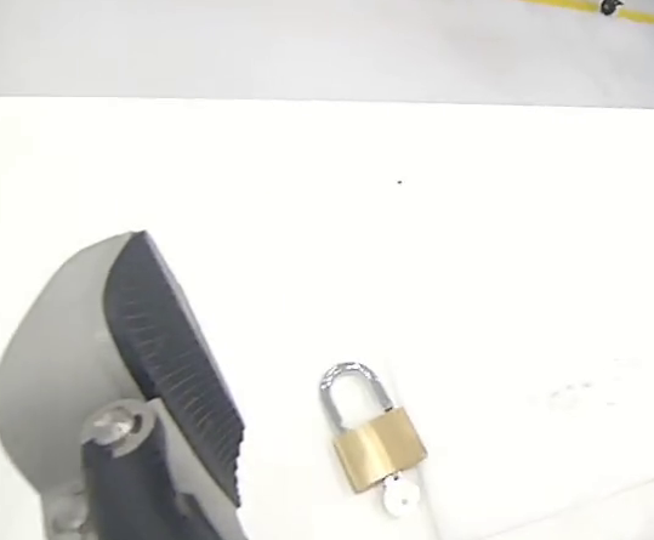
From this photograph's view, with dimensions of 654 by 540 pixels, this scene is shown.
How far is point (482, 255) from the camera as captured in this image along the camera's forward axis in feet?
1.460

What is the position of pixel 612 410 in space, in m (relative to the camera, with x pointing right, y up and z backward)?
(0.202, -0.104, -0.387)

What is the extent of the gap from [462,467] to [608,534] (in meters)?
0.107

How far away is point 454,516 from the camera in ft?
1.085

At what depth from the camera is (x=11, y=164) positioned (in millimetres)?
401

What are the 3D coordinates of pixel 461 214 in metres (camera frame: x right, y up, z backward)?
(0.108, 0.046, -0.466)

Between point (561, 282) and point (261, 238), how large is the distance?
9.23 inches

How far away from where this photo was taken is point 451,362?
387 mm

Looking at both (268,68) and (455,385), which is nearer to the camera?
(455,385)

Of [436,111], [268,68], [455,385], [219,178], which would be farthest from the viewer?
[268,68]

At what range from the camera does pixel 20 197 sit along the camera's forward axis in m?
0.390

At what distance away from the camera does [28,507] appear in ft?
0.990

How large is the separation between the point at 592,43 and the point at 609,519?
7.245 ft

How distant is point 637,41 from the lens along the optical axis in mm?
2207

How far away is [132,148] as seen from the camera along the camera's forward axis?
430 millimetres

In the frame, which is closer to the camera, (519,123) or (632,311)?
(632,311)

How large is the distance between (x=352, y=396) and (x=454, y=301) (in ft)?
0.349

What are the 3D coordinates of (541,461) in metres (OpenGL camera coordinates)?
(0.136, -0.125, -0.357)

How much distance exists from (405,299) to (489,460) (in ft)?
0.400

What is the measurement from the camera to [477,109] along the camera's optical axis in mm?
553

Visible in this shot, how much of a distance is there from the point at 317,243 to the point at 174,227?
0.090 meters

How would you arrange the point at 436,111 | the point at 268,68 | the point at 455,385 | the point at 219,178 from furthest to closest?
1. the point at 268,68
2. the point at 436,111
3. the point at 219,178
4. the point at 455,385

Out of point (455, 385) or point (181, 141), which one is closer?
point (455, 385)
